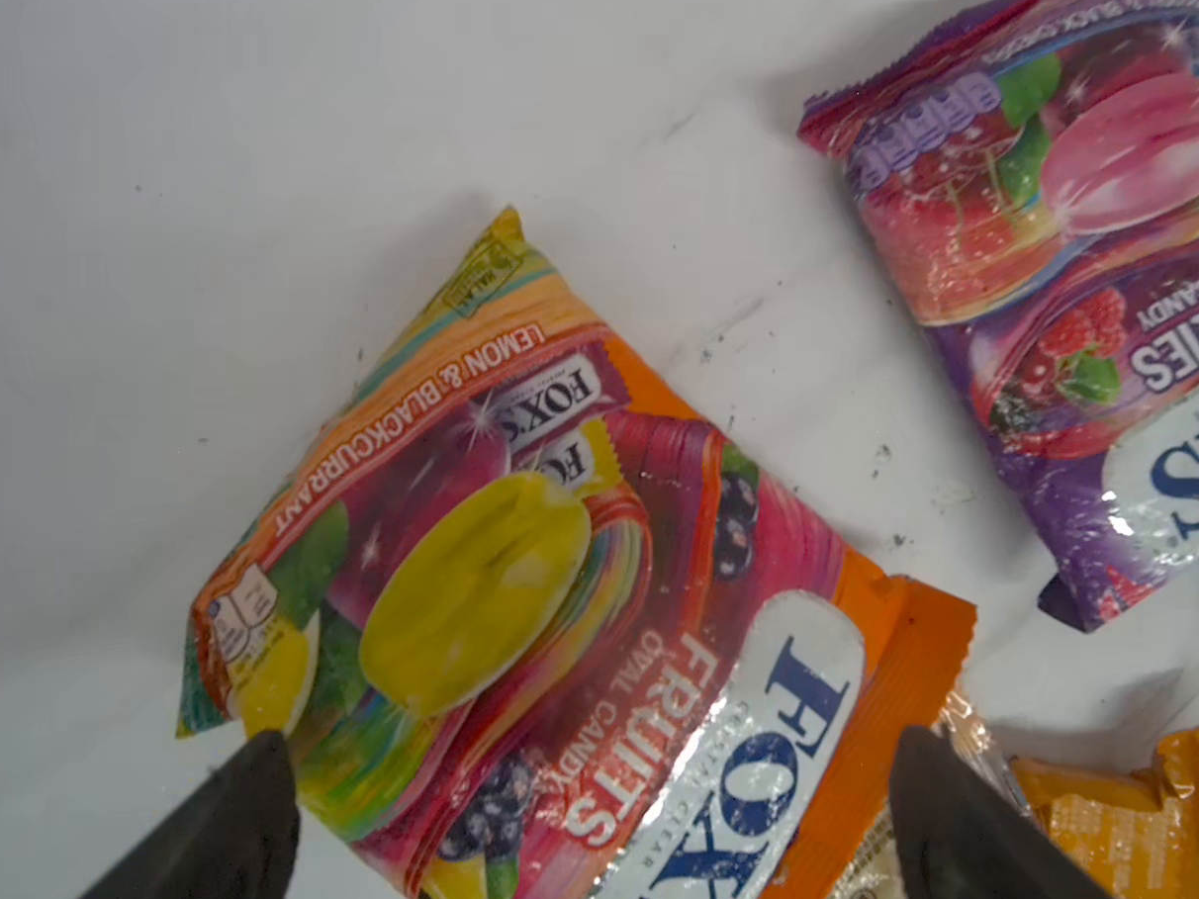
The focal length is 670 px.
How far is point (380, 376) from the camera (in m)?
0.151
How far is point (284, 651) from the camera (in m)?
0.132
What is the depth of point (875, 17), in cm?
19.8
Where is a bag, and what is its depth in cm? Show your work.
Pixel: (589, 675)
Edges: (314, 447), (848, 861)
Span in the image = sqrt((848 - 314)**2 + (861 - 447)**2) = 676 px
Physical span ~ 14.6 cm
Distance = focal length * physical span / span in the image = 670 * 14.6 / 676 = 14.5 cm
